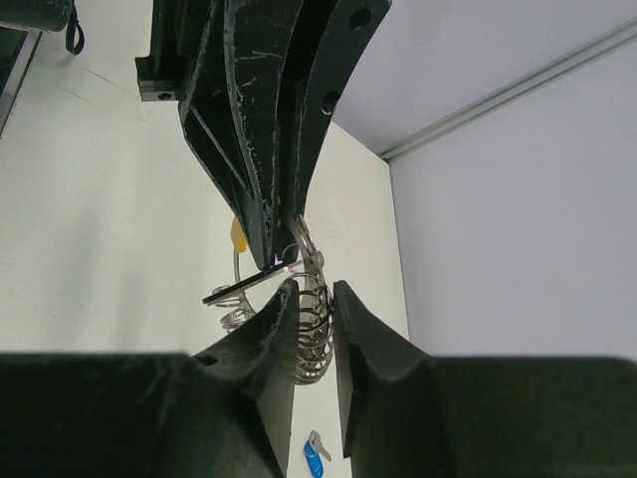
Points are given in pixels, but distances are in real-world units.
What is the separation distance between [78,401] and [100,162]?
44.9 centimetres

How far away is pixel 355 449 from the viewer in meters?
0.073

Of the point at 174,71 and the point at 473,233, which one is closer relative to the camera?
the point at 174,71

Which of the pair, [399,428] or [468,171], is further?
[468,171]

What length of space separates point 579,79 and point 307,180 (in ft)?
2.631

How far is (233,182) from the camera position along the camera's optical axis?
18.8 centimetres

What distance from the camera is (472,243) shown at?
0.774 m

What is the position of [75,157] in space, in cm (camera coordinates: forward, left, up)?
(39.5, 25.2, 8.6)

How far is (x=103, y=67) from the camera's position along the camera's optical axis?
45.1 cm

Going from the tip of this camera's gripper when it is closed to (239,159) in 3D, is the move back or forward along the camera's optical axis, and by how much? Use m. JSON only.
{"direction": "forward", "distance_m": 0.020}

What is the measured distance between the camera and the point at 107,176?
1.361 feet

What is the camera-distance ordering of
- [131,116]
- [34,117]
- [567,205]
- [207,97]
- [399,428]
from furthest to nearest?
[567,205] > [131,116] > [34,117] > [207,97] > [399,428]

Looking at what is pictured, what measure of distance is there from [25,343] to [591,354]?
2.373ft

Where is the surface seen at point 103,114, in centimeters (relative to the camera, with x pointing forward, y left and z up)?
(43.4, 24.5, 14.4)

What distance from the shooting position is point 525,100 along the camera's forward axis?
788 mm

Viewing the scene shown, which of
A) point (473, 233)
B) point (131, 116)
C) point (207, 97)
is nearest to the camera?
point (207, 97)

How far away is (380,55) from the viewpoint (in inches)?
28.90

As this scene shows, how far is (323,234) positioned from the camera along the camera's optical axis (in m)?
0.673

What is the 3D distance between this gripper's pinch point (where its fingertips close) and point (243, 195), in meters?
0.060

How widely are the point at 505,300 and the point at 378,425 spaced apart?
0.728 meters

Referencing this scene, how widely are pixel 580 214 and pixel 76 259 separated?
742mm

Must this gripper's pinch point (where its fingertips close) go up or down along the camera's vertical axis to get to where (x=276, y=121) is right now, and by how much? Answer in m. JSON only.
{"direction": "up", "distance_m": 0.063}

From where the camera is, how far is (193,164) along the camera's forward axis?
20.00 inches

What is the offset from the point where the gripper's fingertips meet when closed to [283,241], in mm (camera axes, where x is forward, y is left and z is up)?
(28, 15, 18)

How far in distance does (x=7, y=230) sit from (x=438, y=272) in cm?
70.5

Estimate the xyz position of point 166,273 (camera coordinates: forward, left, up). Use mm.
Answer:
(432, 171, -35)

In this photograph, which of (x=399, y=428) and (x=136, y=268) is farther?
(x=136, y=268)
